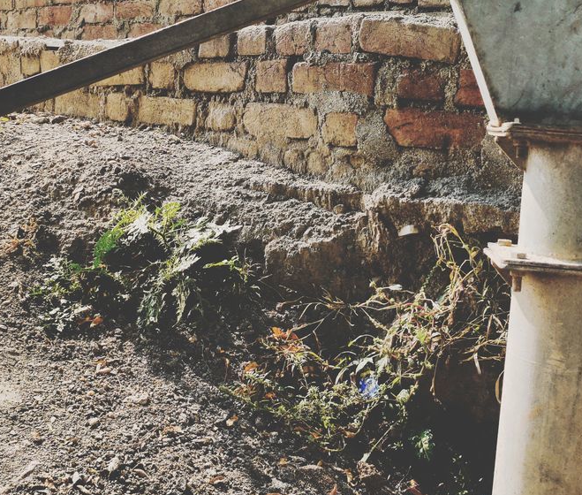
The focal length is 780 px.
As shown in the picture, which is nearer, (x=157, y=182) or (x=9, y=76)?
(x=157, y=182)

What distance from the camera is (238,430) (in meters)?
1.95

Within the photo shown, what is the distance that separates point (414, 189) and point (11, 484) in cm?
123

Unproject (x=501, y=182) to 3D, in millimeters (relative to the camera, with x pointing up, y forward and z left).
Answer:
(175, 2058, -565)

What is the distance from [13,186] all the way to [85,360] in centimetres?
91

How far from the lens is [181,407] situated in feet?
6.47

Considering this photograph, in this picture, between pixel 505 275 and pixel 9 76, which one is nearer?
pixel 505 275

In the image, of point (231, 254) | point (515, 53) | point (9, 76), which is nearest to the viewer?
point (515, 53)

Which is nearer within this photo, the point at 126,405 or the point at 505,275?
the point at 505,275

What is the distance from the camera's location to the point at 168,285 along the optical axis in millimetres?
2215

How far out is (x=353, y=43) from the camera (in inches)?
88.7

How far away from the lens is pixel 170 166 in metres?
2.62

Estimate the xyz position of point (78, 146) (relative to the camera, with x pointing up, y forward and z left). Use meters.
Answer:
(0.37, 2.88, 0.78)

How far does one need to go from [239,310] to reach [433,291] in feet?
1.81

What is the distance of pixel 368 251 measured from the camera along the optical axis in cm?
219

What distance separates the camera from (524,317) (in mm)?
1298

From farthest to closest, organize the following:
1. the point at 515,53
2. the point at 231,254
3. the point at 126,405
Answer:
1. the point at 231,254
2. the point at 126,405
3. the point at 515,53

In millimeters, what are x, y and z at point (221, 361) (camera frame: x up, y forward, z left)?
(-308, 2113, 187)

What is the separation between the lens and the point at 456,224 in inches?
80.9

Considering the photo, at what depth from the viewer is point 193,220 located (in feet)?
7.83

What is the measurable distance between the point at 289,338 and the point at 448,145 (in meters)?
0.69

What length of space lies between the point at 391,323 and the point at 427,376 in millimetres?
185

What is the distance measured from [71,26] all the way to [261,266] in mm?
2296
